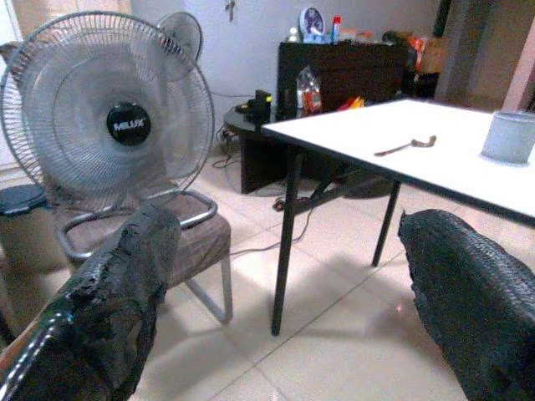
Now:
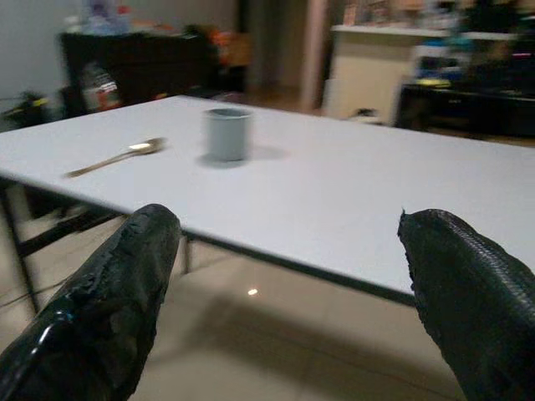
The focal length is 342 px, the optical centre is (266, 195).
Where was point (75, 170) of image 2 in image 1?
[377, 152]
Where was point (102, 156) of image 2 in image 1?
[388, 144]
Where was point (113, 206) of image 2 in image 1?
[431, 183]
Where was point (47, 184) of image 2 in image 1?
[365, 159]
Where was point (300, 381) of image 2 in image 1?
out of view
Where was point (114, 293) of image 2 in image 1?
on the gripper
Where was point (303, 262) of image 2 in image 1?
out of view
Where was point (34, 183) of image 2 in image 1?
[354, 158]
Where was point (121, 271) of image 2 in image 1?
on the gripper
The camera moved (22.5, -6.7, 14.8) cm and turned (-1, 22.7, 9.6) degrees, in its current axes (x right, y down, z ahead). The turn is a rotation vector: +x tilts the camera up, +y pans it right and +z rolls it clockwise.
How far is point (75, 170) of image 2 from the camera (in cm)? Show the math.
In image 1: (377, 152)
Lens distortion: small
Corrected for the turn = (377, 152) rotated by (1, -22.7, -9.6) degrees = (230, 142)
Parallax in x = 230 - 75 = 155 px
Pixels from centre = 230 - 266 = -36 px
Depth = (focal length * move right - pixels from centre * move ahead) / parallax = (342 * 22.5 - (-36) * 14.8) / 155 = (7695 - (-532.8)) / 155 = 8227.8 / 155 = 53.1 cm
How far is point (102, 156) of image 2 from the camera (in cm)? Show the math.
In image 1: (388, 144)
Lens distortion: small
Corrected for the turn = (388, 144) rotated by (1, -22.7, -9.6) degrees = (238, 133)
Parallax in x = 238 - 102 = 136 px
Pixels from centre = 238 - 266 = -28 px
Depth = (focal length * move right - pixels from centre * move ahead) / parallax = (342 * 22.5 - (-28) * 14.8) / 136 = (7695 - (-414.4)) / 136 = 8109.4 / 136 = 59.6 cm
